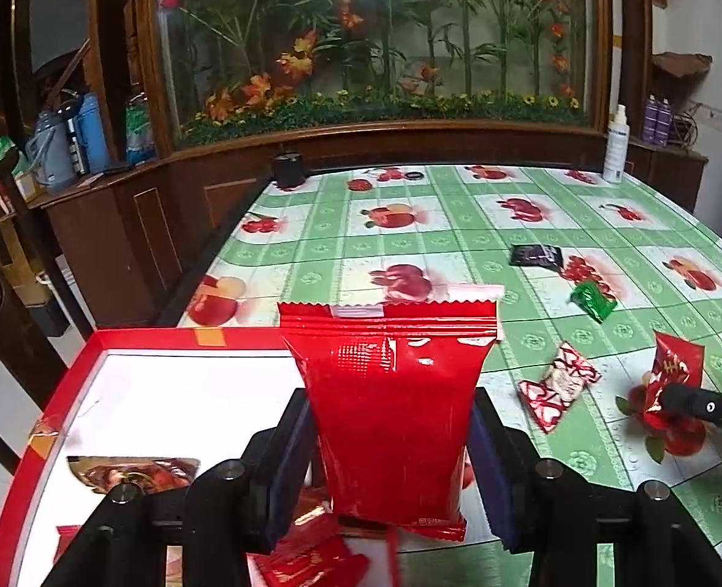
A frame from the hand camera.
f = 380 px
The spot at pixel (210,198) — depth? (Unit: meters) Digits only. 1.40
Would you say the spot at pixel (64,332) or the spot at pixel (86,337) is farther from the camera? spot at pixel (64,332)
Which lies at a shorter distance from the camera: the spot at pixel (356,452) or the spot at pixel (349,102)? spot at pixel (356,452)
